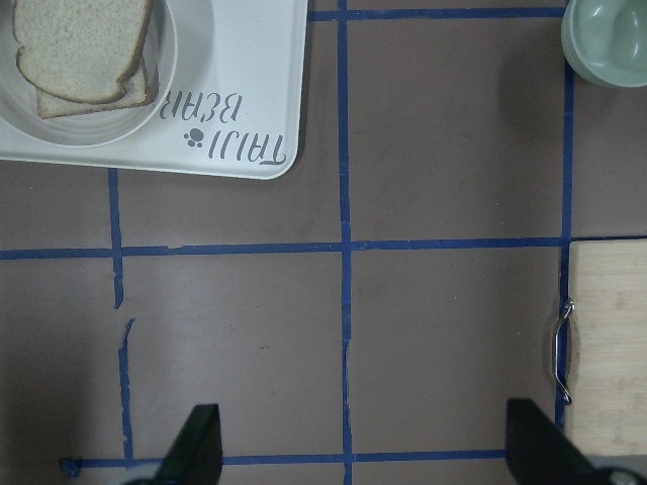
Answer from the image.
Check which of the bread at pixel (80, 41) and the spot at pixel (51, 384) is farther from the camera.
In terms of distance to the camera, between the bread at pixel (80, 41) and the spot at pixel (51, 384) the larger belongs to the spot at pixel (51, 384).
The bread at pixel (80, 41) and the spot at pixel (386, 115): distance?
The 3D distance between the bread at pixel (80, 41) and the spot at pixel (386, 115) comes to 30.3 cm.
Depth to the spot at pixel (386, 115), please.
The distance between the lens and the spot at pixel (386, 115) is 49.1 cm.
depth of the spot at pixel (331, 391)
Seen from the camera, the spot at pixel (331, 391) lies at a depth of 51.9 cm.
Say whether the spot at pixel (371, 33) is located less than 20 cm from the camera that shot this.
No
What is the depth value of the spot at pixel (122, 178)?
Judging by eye, the spot at pixel (122, 178) is 49.4 cm from the camera.
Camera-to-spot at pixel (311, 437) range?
The depth of the spot at pixel (311, 437) is 52.4 cm.
